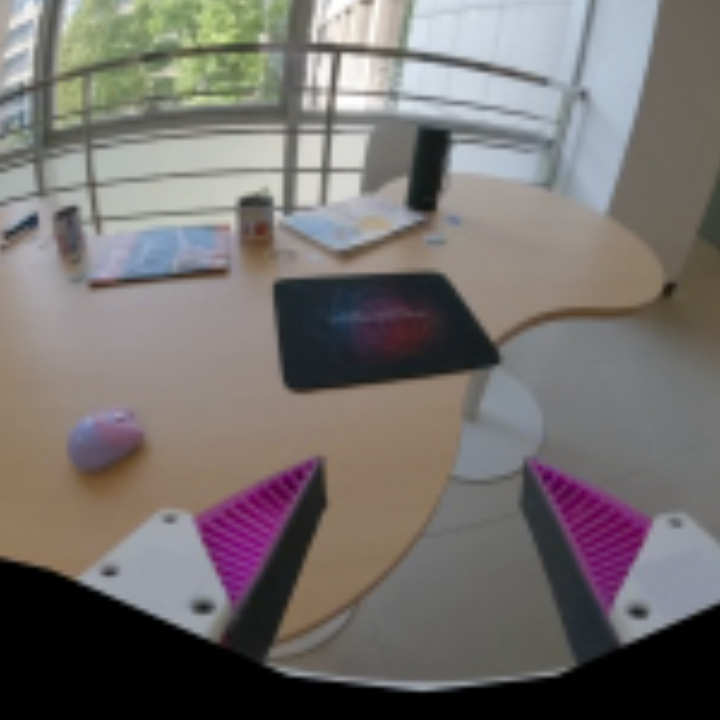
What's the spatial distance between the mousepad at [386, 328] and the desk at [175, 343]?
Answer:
Around 304 millimetres
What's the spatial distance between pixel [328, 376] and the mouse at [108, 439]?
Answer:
Around 281 millimetres
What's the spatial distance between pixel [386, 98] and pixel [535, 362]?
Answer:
Around 1468 millimetres
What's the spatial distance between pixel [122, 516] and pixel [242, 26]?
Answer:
Around 2038 millimetres
